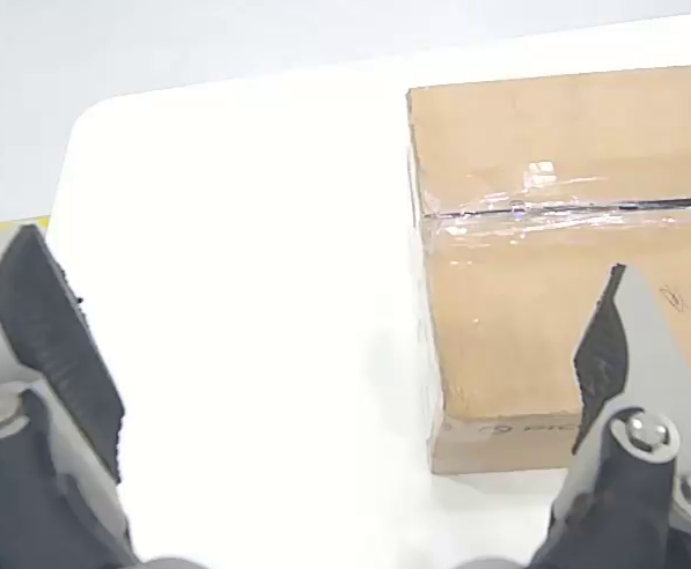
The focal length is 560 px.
the spot at (x=391, y=478) distance from lens: 42.0 cm
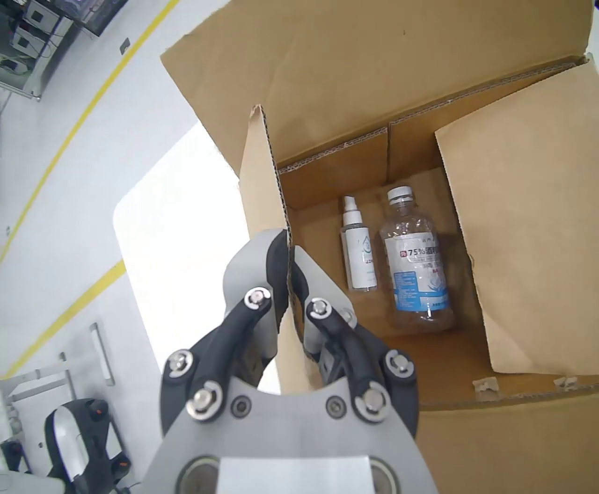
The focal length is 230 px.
the spot at (x=154, y=192) distance from lens: 51.8 cm
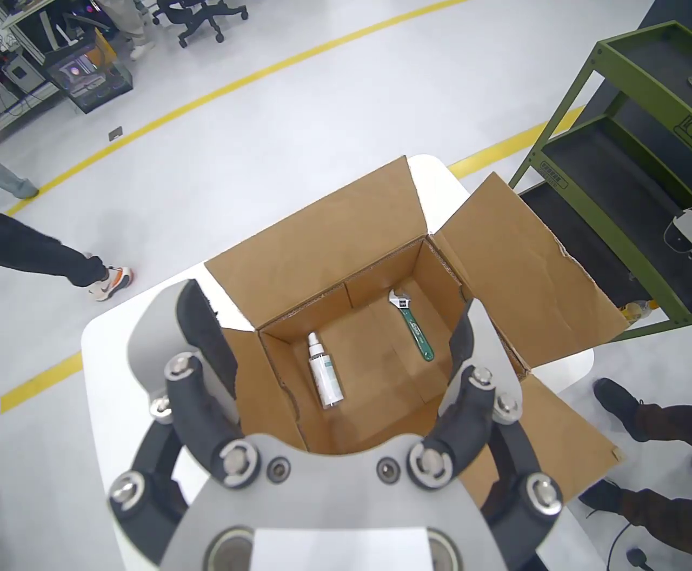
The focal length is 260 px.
the spot at (x=524, y=513) distance from lens: 5.6 cm
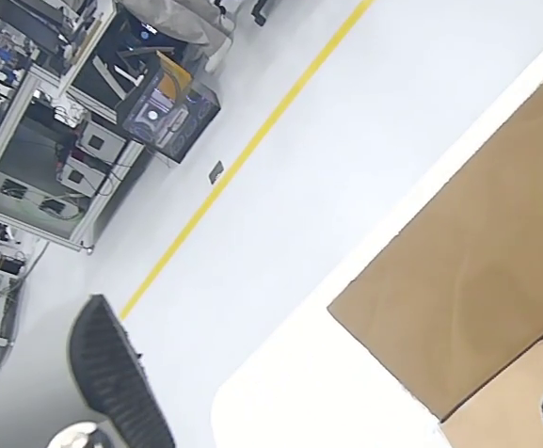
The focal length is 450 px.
the spot at (x=78, y=21) distance from lens: 325.3 cm
